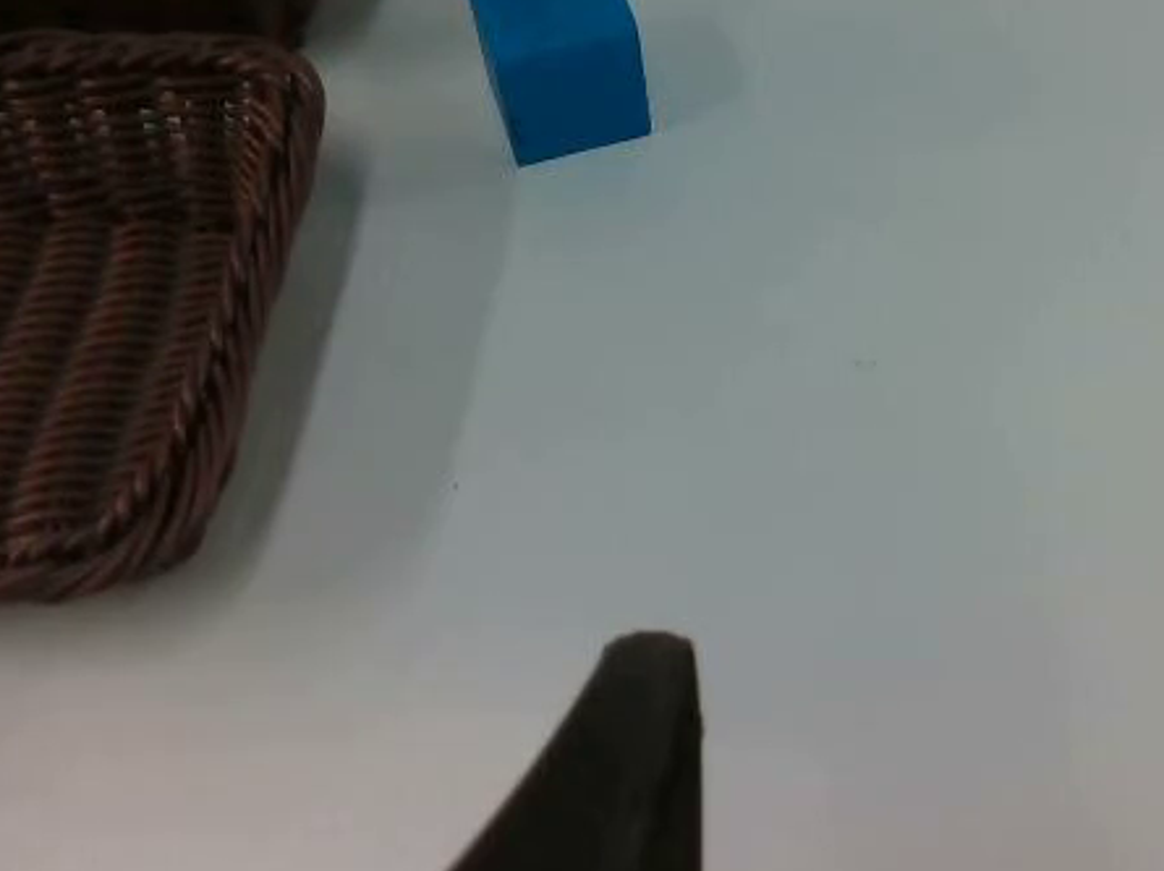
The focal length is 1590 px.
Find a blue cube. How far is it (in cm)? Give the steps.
Location: (553, 14)
Edges: (487, 70), (637, 32)
Size in the image = sqrt((637 - 487)^2 + (70 - 32)^2) = 155 px
True size ≈ 5.0 cm
Depth = focal length * true size / size in the image = 1590 * 5.0 / 155 = 51.3 cm
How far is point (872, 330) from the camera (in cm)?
49.5
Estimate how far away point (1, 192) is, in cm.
52.0
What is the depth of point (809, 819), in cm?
39.5
